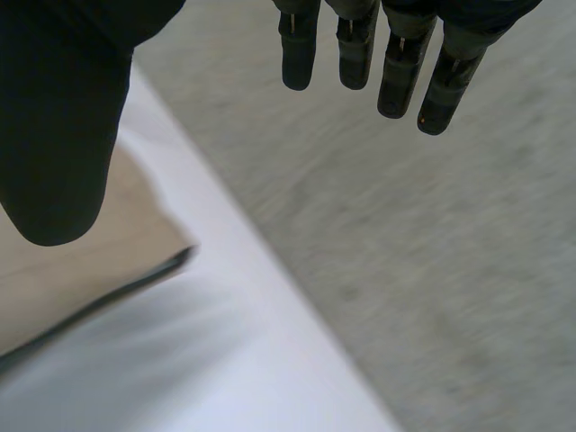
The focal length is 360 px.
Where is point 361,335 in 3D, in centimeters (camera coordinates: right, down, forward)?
(12.4, 19.8, 57.4)

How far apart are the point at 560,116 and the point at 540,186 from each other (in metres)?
0.10

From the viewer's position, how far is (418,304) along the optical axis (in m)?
0.54

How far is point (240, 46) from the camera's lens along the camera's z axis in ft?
2.23

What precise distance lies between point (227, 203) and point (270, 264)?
13.7 centimetres

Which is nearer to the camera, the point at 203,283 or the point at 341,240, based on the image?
the point at 203,283

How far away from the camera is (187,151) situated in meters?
0.66

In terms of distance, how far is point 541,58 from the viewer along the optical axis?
0.50 metres

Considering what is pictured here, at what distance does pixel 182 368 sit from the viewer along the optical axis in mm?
300

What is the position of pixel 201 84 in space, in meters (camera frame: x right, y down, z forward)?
(-0.167, -0.258, 0.708)

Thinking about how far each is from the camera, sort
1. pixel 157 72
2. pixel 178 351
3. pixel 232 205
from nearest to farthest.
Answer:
pixel 178 351, pixel 232 205, pixel 157 72

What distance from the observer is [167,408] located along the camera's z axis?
0.27 metres

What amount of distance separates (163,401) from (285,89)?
1.745ft

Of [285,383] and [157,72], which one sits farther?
[157,72]

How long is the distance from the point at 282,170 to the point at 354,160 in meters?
0.13

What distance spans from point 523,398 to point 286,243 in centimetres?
41.2

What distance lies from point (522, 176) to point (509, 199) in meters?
0.04

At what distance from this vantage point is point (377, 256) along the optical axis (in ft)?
1.87

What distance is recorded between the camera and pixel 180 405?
0.901 ft

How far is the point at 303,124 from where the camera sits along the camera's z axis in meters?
0.62

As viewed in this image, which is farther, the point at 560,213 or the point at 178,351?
the point at 560,213

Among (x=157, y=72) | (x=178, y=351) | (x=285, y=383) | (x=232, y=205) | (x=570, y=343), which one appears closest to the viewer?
(x=178, y=351)

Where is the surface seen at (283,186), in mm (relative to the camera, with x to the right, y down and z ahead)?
(-3, -47, 635)
